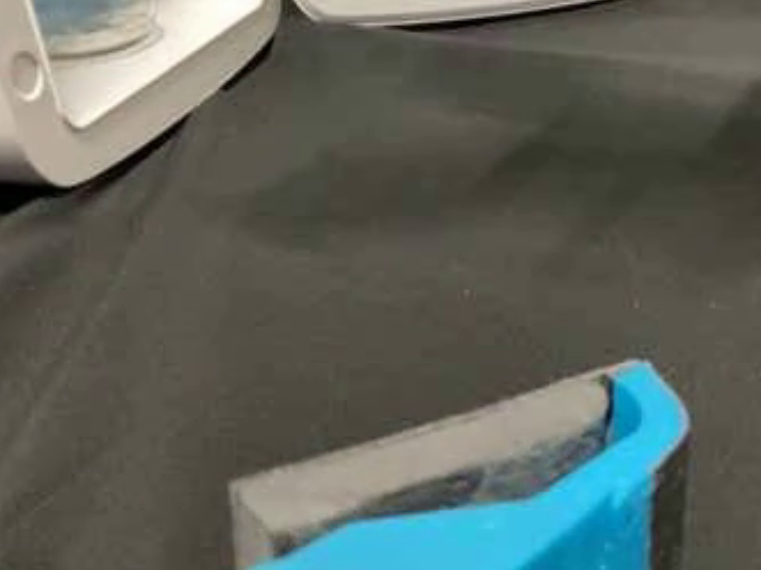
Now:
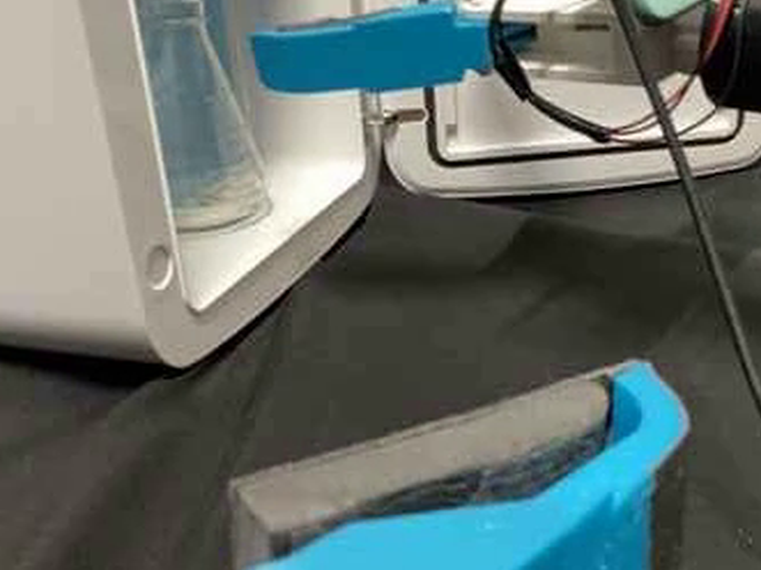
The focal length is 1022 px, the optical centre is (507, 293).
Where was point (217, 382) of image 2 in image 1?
[109, 203]
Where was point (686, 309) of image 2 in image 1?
[597, 115]
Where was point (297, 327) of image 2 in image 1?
[191, 149]
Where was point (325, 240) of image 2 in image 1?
[225, 69]
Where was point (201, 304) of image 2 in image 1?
[82, 120]
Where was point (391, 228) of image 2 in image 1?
[299, 63]
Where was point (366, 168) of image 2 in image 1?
out of view
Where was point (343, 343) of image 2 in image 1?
[240, 162]
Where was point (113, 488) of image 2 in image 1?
out of view
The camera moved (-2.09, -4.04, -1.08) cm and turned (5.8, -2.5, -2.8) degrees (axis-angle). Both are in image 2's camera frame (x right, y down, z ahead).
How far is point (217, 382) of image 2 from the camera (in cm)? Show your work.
Same point in image 1: (109, 203)
Lens distortion: small
Corrected for the turn = (109, 203) rotated by (-5.8, 2.5, 2.8) degrees = (163, 289)
Parallax in y = 289 − 382 = -93 px
Pixels from centre = 289 − 293 = -4 px
Depth = (focal length × move down − pixels from centre × move ahead) ÷ parallax = (1022 × (-4.04) − (-4) × (-1.08)) ÷ (-93) = (-4128.88 − 4.32) ÷ (-93) = -4133.2 ÷ (-93) = 44.4 cm
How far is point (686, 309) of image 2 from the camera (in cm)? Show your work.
Same point in image 1: (597, 115)
Lens distortion: small
Corrected for the turn = (597, 115) rotated by (-5.8, 2.5, 2.8) degrees = (647, 225)
Parallax in y = 225 − 309 = -84 px
Pixels from centre = 225 − 293 = -68 px
Depth = (focal length × move down − pixels from centre × move ahead) ÷ parallax = (1022 × (-4.04) − (-68) × (-1.08)) ÷ (-84) = (-4128.88 − 73.44) ÷ (-84) = -4202.32 ÷ (-84) = 50.0 cm
